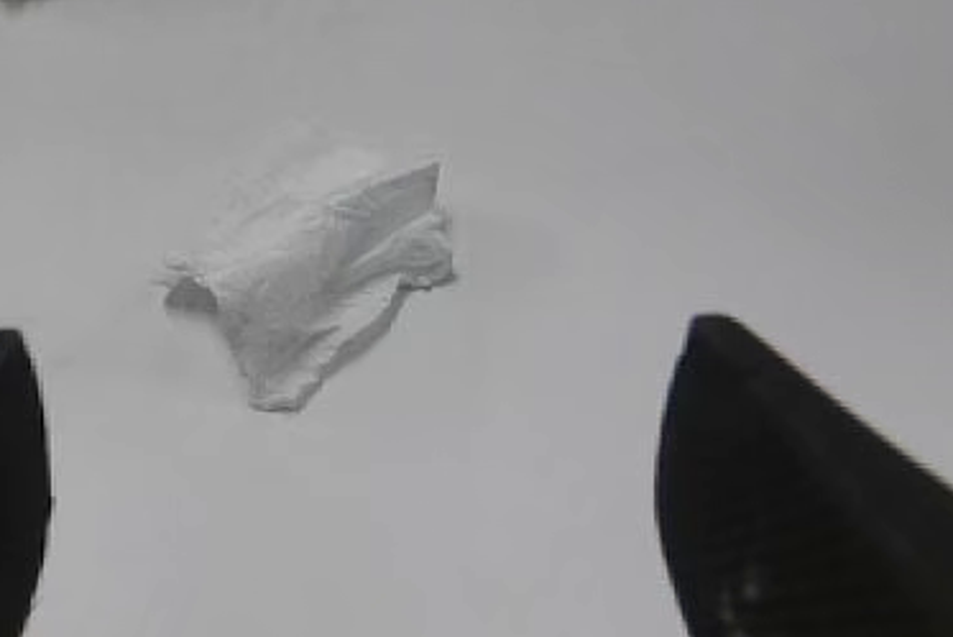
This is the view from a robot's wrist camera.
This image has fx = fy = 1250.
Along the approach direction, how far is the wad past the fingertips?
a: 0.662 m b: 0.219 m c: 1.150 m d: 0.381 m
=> b
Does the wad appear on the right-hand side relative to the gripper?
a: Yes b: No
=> b
